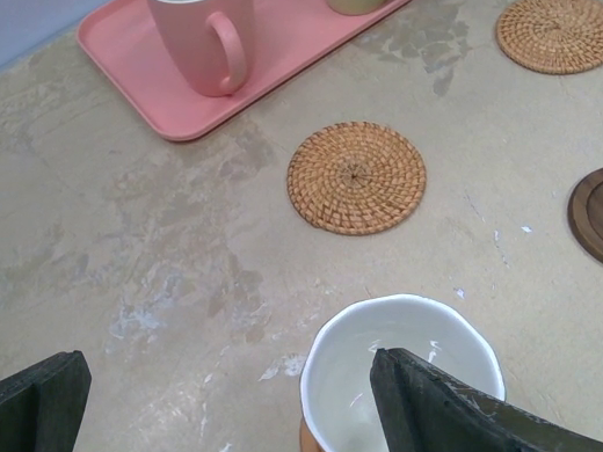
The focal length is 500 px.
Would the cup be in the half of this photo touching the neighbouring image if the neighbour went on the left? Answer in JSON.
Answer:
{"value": "yes"}
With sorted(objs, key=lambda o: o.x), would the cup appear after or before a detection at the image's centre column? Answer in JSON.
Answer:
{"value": "before"}
